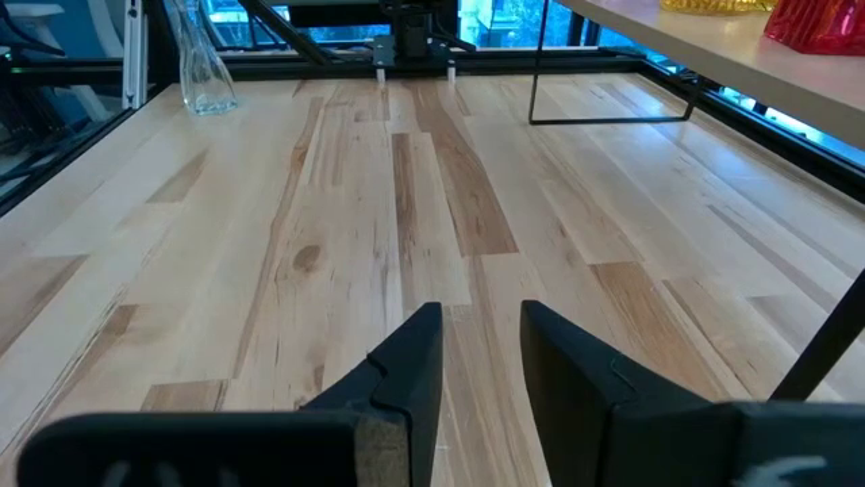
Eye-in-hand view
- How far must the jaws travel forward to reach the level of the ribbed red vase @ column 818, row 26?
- Roughly 0.138 m.
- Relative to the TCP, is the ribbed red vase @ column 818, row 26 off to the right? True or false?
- True.
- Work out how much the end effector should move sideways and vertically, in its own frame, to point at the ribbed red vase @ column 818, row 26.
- Right 0.171 m / up 0.080 m.
